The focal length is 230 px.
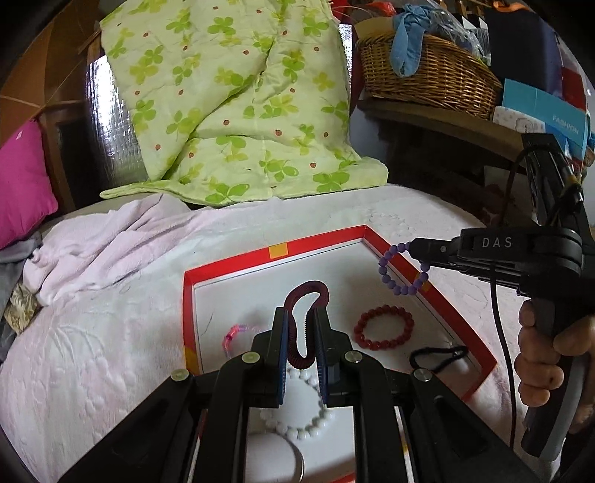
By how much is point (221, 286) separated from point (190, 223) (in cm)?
21.9

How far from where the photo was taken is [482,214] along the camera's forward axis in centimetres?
60.9

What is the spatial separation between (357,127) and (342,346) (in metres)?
0.954

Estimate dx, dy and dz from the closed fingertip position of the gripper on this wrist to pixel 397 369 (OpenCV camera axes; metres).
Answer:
(0.095, 0.074, 0.051)

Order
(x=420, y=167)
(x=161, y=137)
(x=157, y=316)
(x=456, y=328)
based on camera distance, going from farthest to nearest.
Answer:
(x=420, y=167) → (x=161, y=137) → (x=157, y=316) → (x=456, y=328)

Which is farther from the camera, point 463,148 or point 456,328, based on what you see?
point 463,148

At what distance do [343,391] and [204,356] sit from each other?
180mm

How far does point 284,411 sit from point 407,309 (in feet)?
0.564

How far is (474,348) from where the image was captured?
6.73 inches

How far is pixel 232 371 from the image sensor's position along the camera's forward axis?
0.071 meters

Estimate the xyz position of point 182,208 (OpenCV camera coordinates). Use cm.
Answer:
(-25.9, -10.4, 46.2)

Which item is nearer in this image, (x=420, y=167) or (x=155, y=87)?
(x=155, y=87)

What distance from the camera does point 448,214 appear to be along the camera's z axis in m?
0.449

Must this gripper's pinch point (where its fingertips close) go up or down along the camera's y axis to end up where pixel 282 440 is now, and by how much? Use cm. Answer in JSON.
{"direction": "down", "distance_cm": 11.3}

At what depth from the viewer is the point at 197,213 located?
0.439m

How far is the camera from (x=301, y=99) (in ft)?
2.082

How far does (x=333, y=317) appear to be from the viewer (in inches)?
9.25

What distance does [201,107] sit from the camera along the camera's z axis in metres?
0.531

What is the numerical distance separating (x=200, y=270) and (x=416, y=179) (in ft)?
3.199

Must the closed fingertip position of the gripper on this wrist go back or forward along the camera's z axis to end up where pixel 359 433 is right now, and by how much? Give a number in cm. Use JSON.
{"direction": "back", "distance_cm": 8.4}

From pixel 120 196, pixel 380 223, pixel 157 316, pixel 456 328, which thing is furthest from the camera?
pixel 120 196

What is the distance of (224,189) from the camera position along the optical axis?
1.725 feet

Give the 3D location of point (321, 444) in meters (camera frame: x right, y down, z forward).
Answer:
(0.019, 0.150, 0.134)

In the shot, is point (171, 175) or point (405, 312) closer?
point (405, 312)

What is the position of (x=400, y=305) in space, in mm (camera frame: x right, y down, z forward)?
(120, 59, 242)

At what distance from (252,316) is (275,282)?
5.6cm

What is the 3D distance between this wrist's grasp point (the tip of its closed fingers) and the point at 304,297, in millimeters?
131
